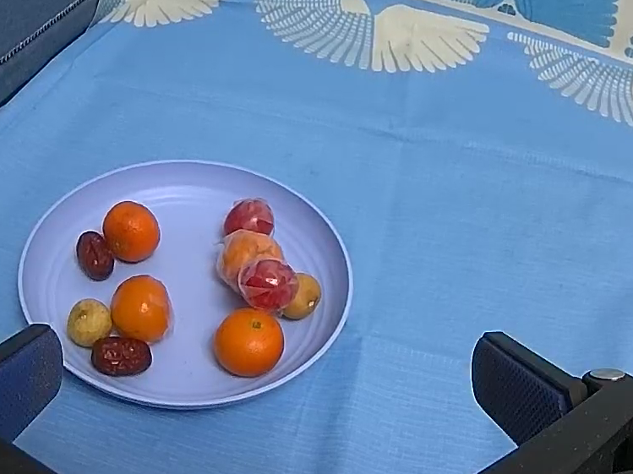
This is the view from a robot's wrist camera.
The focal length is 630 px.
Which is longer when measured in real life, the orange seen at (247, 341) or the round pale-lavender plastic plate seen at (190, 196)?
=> The round pale-lavender plastic plate.
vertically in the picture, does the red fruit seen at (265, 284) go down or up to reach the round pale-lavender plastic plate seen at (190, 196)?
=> Up.
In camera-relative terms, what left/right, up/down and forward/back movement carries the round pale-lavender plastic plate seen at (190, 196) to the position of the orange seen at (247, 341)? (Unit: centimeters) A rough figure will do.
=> Right: 4 cm / down: 7 cm / back: 11 cm.
